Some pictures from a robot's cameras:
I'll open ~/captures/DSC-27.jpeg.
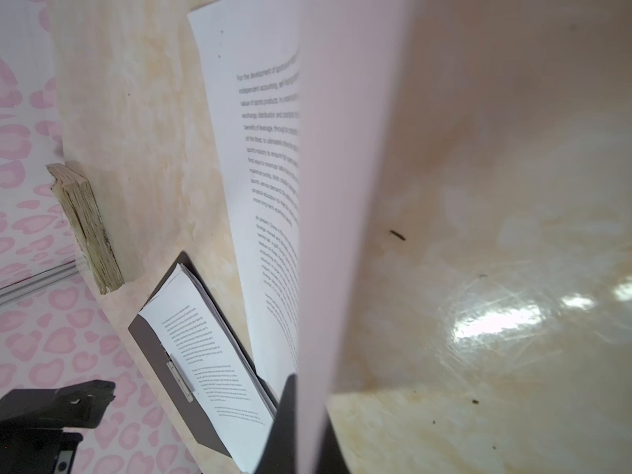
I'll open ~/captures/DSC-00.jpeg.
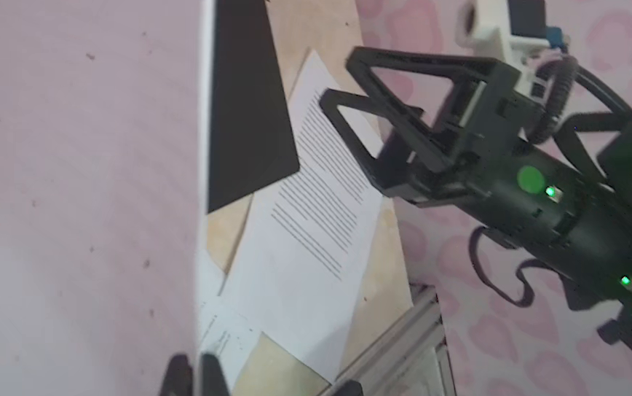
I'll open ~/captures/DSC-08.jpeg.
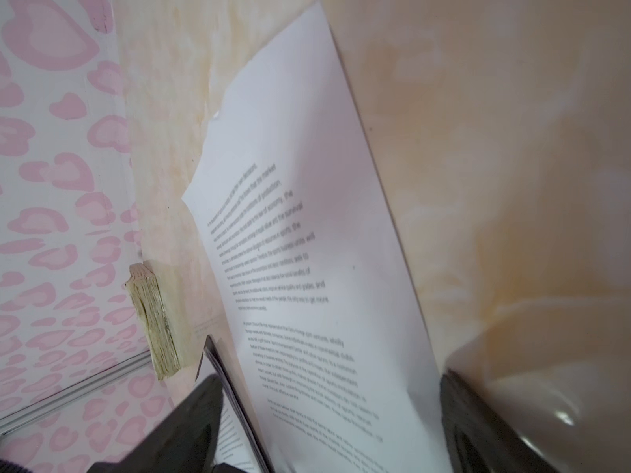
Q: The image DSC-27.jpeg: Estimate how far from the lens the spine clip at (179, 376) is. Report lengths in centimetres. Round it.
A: Approximately 42cm.
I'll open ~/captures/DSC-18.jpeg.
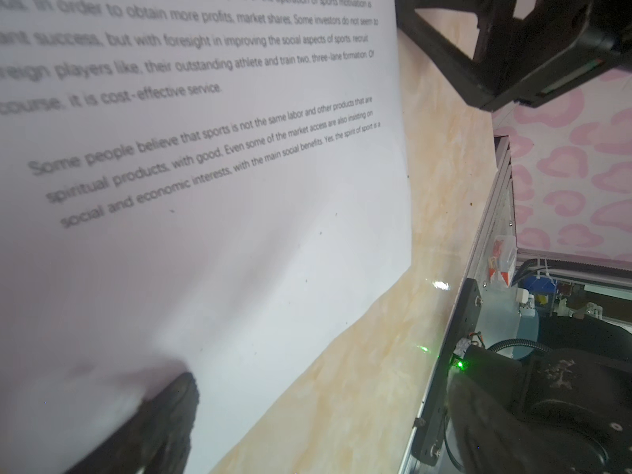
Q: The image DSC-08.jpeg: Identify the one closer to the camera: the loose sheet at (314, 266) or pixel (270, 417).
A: The loose sheet at (314, 266), I think.
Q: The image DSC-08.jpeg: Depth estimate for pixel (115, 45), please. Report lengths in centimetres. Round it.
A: 34cm from the camera.
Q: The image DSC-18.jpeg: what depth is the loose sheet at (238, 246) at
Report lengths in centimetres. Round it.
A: It's 10cm away.
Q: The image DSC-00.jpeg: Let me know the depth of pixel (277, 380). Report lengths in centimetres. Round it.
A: About 55cm.
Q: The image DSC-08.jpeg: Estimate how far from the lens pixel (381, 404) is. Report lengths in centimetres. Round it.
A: That's 12cm.
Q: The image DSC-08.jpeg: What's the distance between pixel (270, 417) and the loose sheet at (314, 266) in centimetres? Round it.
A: About 17cm.
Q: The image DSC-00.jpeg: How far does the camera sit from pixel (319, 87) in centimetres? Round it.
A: 61cm, roughly.
